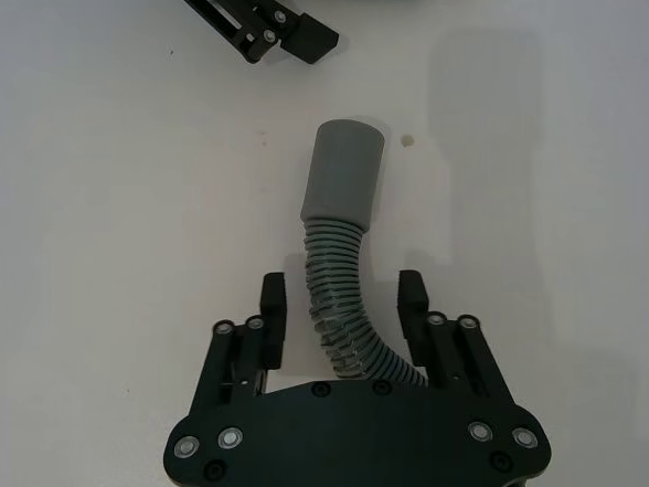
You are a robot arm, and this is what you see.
How far back from the lens is point (x=293, y=283), in meters? Leave out the unit. 0.196
please estimate depth for point (x=535, y=234)
Use meters. Leave out the unit. 0.199
How much farther than point (x=471, y=483) is point (x=344, y=171) from the camera, in meters? Leave out the unit. 0.081
Determine the distance from point (x=560, y=60) to point (x=535, y=234). Use meters. Leave out the unit. 0.092
From this vantage point, how far off is point (x=560, y=60), in meters? Leave out the unit. 0.216
